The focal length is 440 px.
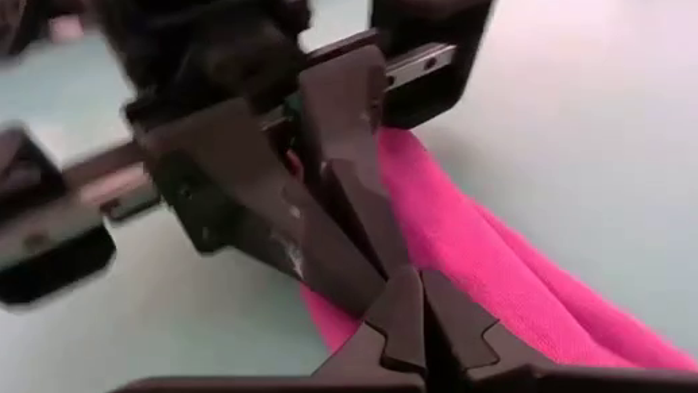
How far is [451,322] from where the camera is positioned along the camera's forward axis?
0.074 metres

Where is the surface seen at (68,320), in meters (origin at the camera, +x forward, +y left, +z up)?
(0.196, 0.124, -0.055)

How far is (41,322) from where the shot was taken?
0.649ft

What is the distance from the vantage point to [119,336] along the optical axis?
0.185m

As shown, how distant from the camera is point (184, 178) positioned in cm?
14.4

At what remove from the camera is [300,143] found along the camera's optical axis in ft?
0.531

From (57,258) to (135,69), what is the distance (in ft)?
0.228

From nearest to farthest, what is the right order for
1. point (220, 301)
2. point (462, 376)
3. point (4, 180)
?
point (462, 376) → point (4, 180) → point (220, 301)

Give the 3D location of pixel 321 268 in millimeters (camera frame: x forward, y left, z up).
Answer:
(133, 8, -22)

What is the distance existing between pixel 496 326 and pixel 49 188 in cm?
14.4

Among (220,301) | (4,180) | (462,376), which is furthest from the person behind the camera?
(220,301)

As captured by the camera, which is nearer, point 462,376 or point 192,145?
point 462,376

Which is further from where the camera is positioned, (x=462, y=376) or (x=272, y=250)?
(x=272, y=250)

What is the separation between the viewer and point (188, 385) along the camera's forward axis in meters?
0.036

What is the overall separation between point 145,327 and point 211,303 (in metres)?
0.029

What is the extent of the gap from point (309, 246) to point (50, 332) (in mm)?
138

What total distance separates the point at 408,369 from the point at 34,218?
135 millimetres

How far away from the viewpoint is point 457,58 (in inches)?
7.86

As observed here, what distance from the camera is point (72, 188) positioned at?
14.8 centimetres

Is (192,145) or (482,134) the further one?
(482,134)

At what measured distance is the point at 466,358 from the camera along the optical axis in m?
0.062

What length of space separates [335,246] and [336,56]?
78 mm

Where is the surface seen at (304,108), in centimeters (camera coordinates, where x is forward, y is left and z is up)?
(15.5, 1.5, 3.0)
